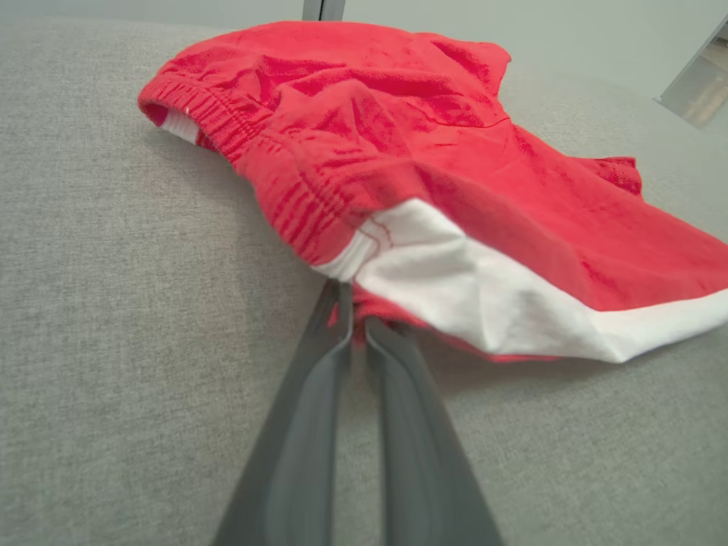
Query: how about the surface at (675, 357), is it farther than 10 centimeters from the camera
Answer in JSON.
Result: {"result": true}
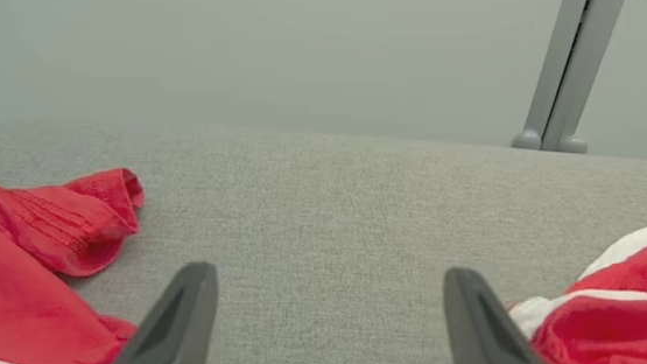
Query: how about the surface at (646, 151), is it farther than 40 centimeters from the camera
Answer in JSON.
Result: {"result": true}
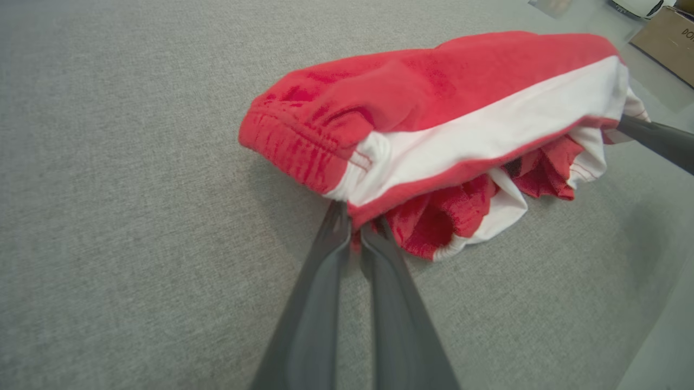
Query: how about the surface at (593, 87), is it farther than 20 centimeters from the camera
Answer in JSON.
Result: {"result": false}
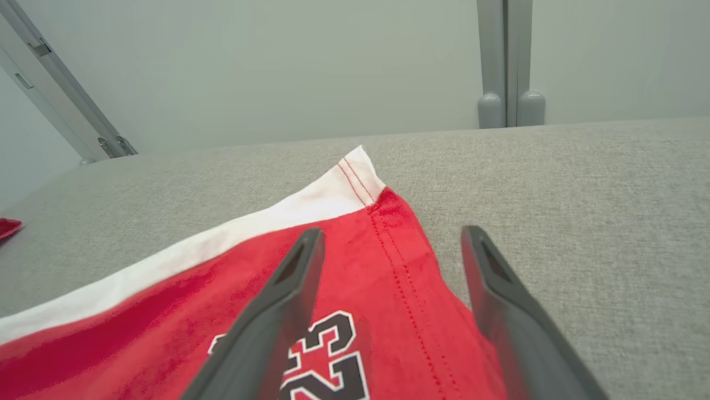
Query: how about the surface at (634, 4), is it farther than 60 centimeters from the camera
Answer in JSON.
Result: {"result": false}
